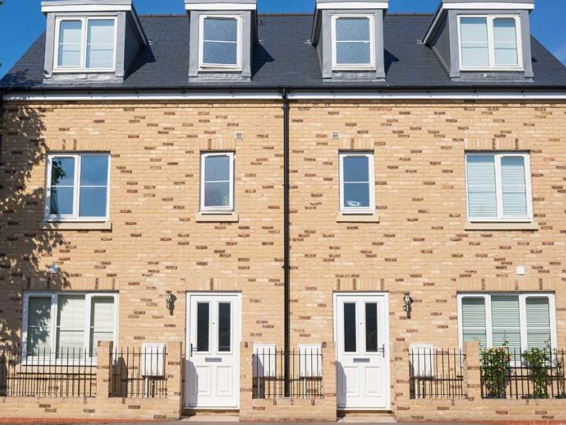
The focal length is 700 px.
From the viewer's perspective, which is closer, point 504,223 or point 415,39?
point 504,223

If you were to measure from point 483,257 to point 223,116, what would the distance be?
633 cm

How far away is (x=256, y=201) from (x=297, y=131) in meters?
1.81

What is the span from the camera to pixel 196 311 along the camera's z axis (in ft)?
47.7

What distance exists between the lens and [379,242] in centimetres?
1480

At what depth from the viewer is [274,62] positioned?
16617 mm

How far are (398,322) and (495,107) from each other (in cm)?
519

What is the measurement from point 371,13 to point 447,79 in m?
2.29

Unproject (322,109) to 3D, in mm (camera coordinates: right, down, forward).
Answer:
(861, -2258, 15320)

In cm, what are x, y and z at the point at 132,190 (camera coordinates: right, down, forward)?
(-325, -47, 1489)

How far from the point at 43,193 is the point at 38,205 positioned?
0.91ft

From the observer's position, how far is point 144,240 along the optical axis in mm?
14703

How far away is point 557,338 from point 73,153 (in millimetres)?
10995

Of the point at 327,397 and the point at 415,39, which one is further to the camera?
the point at 415,39

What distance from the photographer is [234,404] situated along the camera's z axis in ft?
46.2

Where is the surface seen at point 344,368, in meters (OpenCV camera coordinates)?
(1.26, 3.19, 14.33)

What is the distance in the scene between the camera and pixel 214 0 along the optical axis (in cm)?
1592

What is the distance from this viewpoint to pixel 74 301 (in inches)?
577

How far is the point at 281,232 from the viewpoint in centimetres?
1478

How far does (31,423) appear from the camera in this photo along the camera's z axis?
1283 centimetres
